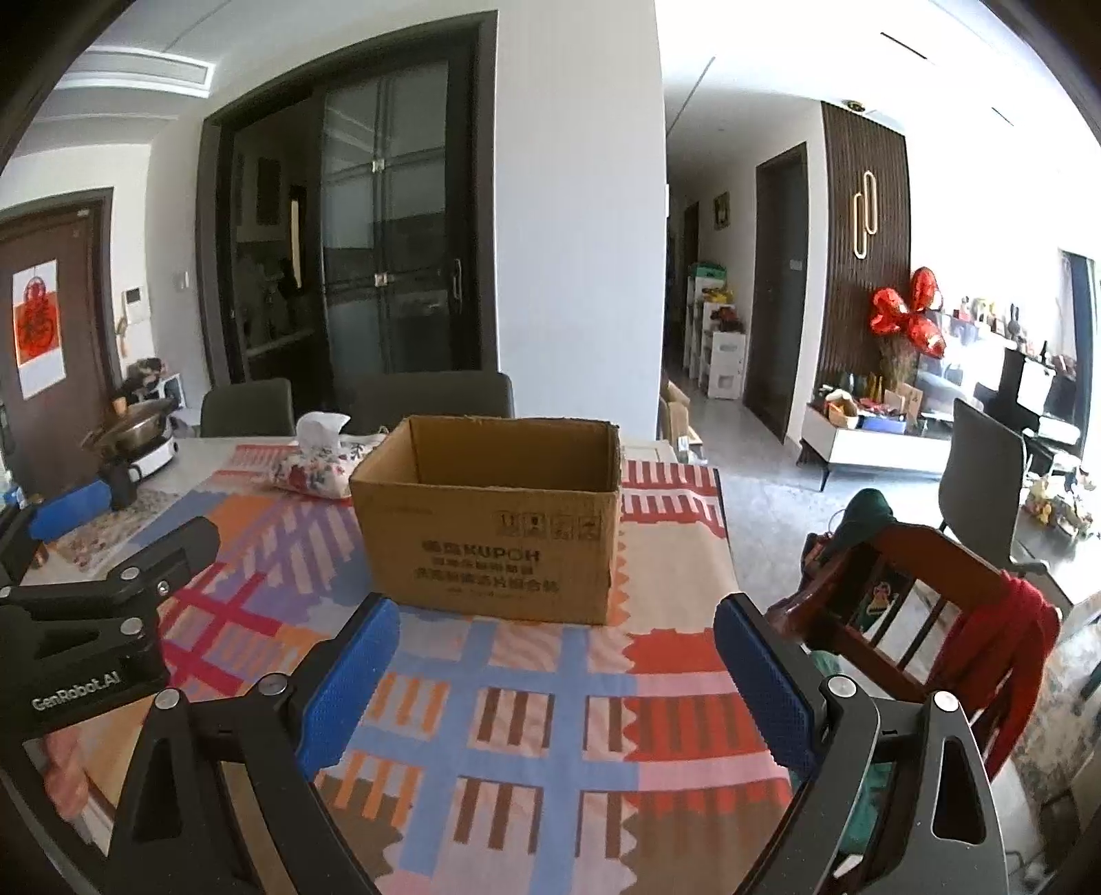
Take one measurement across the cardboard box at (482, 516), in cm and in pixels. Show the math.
Actual size ≈ 20.3 cm
Edge pixels: (478, 614), (488, 418)
Size in the image = √((488 − 478)² + (614 − 418)²) = 196 px
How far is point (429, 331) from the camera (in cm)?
158.1
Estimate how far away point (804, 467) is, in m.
2.30
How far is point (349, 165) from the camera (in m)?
1.25
